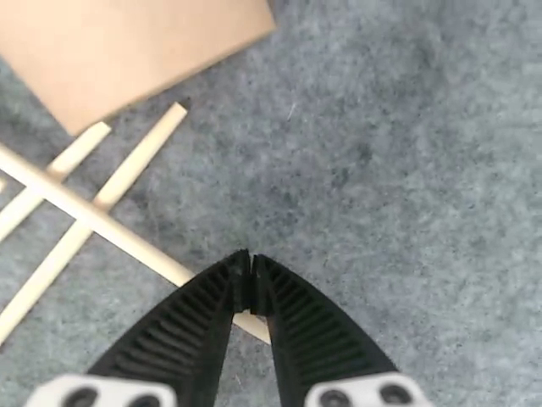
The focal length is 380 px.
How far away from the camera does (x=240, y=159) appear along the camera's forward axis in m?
0.123

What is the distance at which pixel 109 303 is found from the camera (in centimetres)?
12.8

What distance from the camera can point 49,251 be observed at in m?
0.123

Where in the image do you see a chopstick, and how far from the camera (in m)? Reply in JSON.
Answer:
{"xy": [126, 242], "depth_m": 0.118}

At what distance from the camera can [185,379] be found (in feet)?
0.259

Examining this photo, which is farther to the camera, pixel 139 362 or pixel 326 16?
pixel 326 16

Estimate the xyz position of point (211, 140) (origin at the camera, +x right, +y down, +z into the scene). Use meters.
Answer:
(-0.018, -0.019, 0.121)

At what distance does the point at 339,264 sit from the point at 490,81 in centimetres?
7.7

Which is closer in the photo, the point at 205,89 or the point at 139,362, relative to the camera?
the point at 139,362

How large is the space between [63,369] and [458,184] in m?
0.148

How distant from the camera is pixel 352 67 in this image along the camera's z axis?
12.0cm

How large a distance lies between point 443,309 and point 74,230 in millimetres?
129

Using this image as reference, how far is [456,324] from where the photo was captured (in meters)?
0.142

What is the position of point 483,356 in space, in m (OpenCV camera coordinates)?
(0.082, 0.059, 0.146)

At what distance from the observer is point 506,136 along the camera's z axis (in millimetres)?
129

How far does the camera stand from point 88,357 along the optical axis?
131 millimetres

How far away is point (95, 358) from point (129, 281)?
0.031 meters
